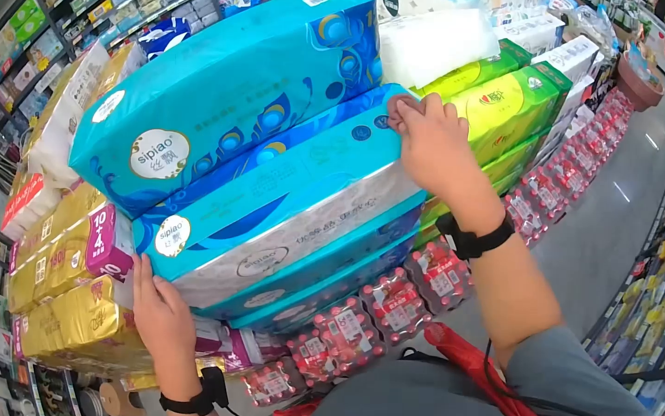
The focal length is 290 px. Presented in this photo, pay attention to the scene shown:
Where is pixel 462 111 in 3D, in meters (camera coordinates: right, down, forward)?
(0.293, -0.212, 0.564)

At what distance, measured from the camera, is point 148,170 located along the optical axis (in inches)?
14.13

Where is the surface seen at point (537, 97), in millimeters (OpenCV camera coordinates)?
(545, -278, 566)

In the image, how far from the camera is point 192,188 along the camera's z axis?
16.64 inches

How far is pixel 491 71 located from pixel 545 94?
172 millimetres

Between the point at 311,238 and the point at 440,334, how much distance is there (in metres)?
0.388

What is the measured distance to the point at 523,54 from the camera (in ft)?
2.110

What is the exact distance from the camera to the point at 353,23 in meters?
0.338

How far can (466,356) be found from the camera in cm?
38.0

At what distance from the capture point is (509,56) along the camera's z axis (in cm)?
64.1

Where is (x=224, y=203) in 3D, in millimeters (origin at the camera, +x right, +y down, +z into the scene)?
(-157, -5, 394)

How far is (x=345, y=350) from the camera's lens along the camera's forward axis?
83.4 centimetres

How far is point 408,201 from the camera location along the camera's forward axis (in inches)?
20.70

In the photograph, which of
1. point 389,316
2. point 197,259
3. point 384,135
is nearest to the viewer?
point 197,259

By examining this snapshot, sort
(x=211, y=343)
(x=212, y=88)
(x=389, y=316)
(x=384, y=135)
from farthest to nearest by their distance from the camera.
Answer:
(x=389, y=316)
(x=211, y=343)
(x=384, y=135)
(x=212, y=88)

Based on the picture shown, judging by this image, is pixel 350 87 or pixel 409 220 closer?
pixel 350 87

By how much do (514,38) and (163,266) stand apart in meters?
1.228

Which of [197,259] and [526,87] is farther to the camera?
[526,87]

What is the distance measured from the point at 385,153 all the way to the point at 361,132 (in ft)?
0.178

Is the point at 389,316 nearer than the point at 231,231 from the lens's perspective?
No

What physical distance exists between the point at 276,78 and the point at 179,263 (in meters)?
0.299

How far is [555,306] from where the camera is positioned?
275 millimetres

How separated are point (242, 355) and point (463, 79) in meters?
0.955
